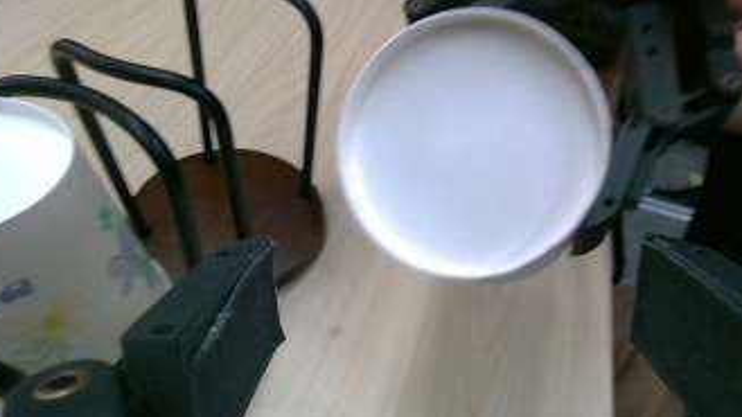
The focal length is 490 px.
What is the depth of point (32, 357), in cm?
13.6
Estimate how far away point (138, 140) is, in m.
0.148
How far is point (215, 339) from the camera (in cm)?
7.0
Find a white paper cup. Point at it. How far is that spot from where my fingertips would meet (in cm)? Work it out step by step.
Where the fingertips would meet: at (450, 264), depth ~ 11.4 cm
White paper cup: at (477, 125), depth ~ 9.9 cm
Ahead = object depth - fingertip depth = 9.9 - 11.4 = -1.5 cm
Right of the fingertips ~ 0.4 cm
Down from the fingertips ~ -2.9 cm
Total distance = sqrt(ahead**2 + right**2 + down**2) = sqrt((-1.5)**2 + 0.4**2 + (-2.9)**2) = 3.3 cm
